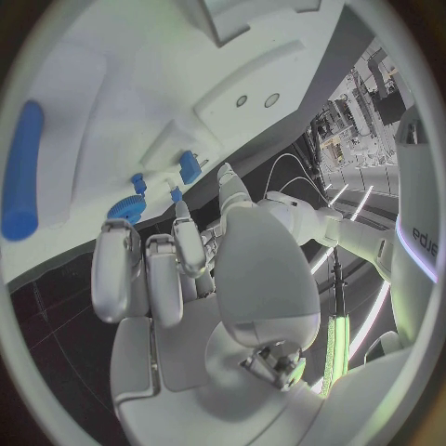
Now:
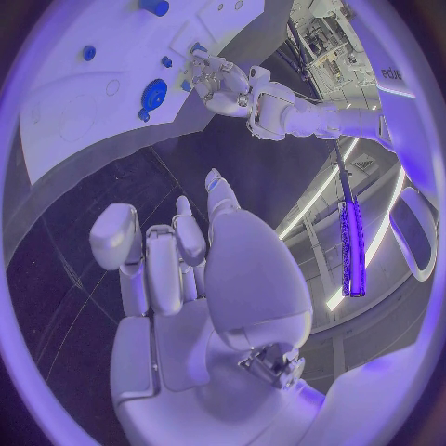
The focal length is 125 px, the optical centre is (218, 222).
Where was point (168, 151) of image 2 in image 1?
hidden
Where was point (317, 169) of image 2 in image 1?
[311, 258]
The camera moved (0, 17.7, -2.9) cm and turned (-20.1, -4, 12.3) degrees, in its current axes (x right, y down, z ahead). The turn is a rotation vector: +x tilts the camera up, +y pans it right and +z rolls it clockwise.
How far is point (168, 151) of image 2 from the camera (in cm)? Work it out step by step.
Same point in image 1: hidden, so can't triangulate
Depth by eye: about 84.0 cm
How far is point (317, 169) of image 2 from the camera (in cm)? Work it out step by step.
Same point in image 1: (311, 258)
Lens distortion: too large to triangulate
Depth by eye: about 117.1 cm
